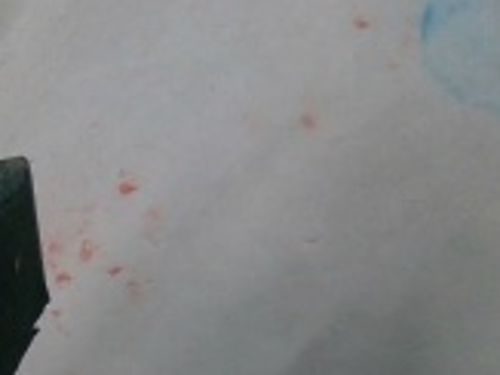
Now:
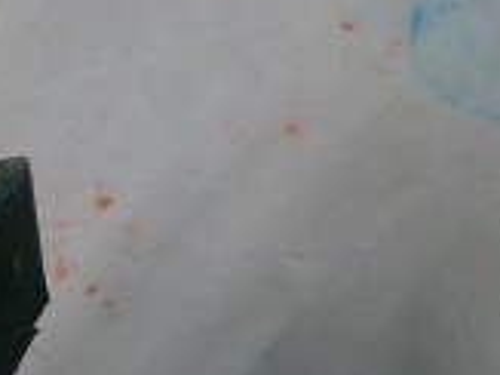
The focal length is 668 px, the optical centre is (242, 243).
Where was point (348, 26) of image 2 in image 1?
[361, 24]
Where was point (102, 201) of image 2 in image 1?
[126, 187]
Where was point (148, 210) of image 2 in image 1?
[169, 196]
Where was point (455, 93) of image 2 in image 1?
[463, 88]
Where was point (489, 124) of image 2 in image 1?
[494, 117]
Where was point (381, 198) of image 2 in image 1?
[391, 186]
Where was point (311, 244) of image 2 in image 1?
[324, 229]
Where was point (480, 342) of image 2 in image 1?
[483, 321]
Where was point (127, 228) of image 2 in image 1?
[148, 213]
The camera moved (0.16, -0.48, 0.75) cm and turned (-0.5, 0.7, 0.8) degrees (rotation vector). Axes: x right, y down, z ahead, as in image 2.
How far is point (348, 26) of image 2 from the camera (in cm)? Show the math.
Same point in image 1: (361, 24)
Lens distortion: small
Without the rotation = (361, 24) rotated by (0.5, -0.7, -0.8) degrees = (350, 16)
Disparity in y = 16 - 26 = -10 px
Pixels from centre = 16 - 243 = -227 px
Depth = (focal length * move down - pixels from centre * move ahead) / disparity = (668 * (-0.48) - (-227) * 0.75) / (-10) = (-320.64 - (-170.25)) / (-10) = -150.39 / (-10) = 15.0 cm
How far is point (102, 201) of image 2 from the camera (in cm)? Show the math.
Same point in image 1: (126, 187)
Lens distortion: small
Without the rotation = (126, 187) rotated by (0.5, -0.7, -0.8) degrees = (117, 183)
Disparity in y = 183 - 201 = -18 px
Pixels from centre = 183 - 243 = -60 px
Depth = (focal length * move down - pixels from centre * move ahead) / disparity = (668 * (-0.48) - (-60) * 0.75) / (-18) = (-320.64 - (-45)) / (-18) = -275.64 / (-18) = 15.3 cm
